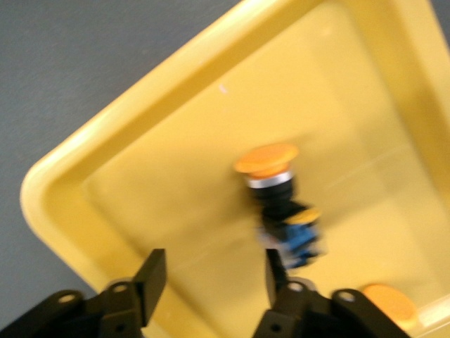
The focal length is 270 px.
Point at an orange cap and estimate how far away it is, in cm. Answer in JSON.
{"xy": [268, 161], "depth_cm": 17.3}
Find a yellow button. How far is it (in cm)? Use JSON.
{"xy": [397, 306], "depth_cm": 21.0}
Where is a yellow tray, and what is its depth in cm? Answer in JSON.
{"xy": [344, 80], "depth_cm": 17.7}
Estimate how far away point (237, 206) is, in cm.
20.2
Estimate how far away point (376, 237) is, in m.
0.213
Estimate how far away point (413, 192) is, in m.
0.202
